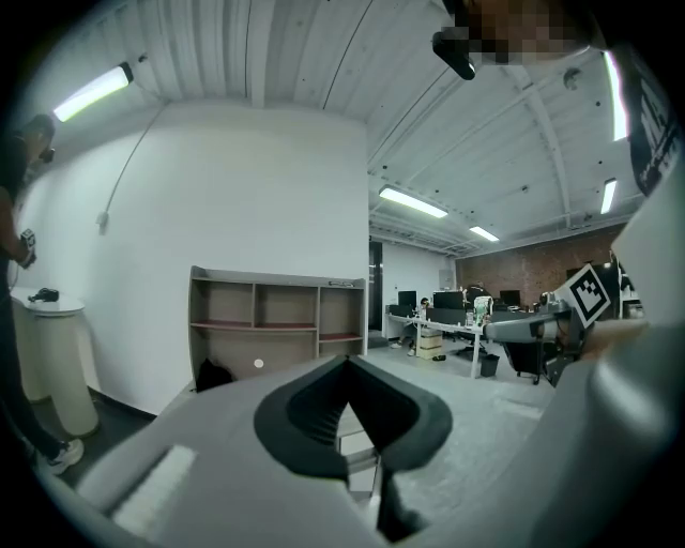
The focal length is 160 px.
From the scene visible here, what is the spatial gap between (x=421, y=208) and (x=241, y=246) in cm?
217.9

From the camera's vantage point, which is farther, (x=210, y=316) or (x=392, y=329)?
(x=392, y=329)

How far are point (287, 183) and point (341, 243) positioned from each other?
51.9 centimetres

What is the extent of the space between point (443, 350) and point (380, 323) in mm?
1523

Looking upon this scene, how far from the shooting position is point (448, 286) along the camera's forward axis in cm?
459.3

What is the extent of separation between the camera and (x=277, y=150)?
899mm

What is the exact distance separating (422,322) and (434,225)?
2168 millimetres

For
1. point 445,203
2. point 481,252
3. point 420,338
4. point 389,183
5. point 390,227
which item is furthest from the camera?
point 481,252

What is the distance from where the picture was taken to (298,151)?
3.115 feet

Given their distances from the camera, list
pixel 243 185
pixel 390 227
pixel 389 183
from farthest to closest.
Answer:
pixel 390 227 > pixel 389 183 > pixel 243 185

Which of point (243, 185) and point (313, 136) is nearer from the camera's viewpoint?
point (243, 185)

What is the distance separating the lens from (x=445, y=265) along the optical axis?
15.263 feet

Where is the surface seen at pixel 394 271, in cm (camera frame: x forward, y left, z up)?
(393.0, -126.6, 10.0)

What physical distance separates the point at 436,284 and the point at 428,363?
2.698 metres

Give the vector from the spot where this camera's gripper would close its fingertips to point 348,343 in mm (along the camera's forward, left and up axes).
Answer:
(819, -19, -357)

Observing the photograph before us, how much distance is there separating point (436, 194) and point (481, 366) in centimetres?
275.3

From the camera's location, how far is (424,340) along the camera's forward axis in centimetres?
270.5

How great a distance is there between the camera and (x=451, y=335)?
12.028 ft

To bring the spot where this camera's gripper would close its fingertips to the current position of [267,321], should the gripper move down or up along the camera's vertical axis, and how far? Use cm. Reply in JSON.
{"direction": "down", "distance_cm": 19.4}

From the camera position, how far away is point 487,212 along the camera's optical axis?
2.456m

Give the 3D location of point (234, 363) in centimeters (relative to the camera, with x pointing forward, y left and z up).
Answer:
(69.9, 58.0, -47.0)

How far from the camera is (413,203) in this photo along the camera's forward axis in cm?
191.8

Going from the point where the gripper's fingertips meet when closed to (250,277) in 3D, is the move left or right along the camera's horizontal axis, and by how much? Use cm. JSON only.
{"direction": "left", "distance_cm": 49.5}

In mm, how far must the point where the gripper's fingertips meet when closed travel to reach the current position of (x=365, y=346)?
814

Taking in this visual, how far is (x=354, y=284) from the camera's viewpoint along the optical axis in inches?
37.86

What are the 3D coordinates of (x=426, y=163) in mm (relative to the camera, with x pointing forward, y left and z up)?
(1678, -1053, 1434)

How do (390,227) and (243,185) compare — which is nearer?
(243,185)
